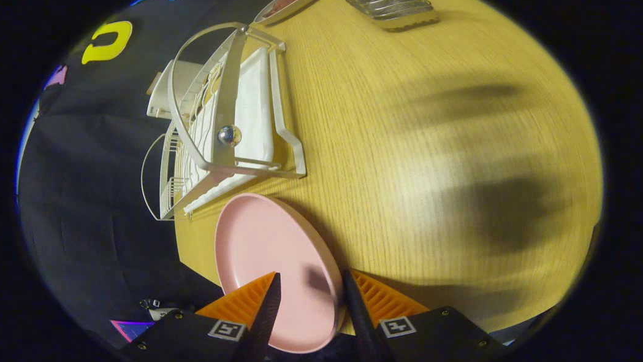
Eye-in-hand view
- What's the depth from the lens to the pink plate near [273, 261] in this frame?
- 18.9 cm.
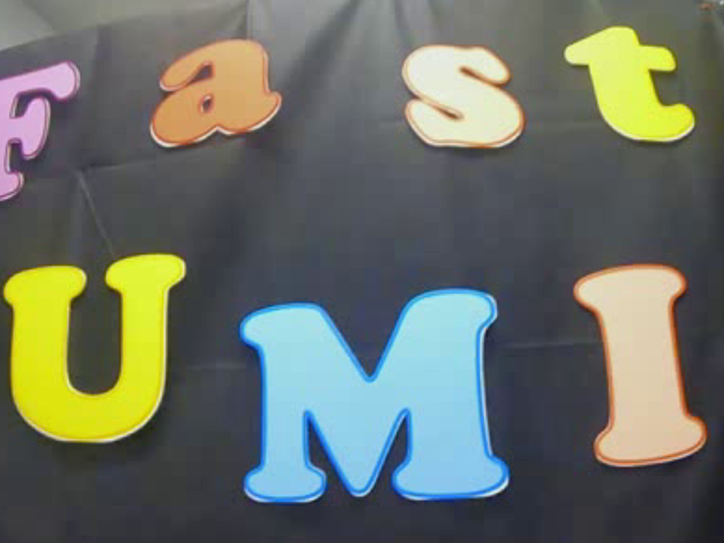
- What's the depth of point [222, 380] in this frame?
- 80.1 cm.
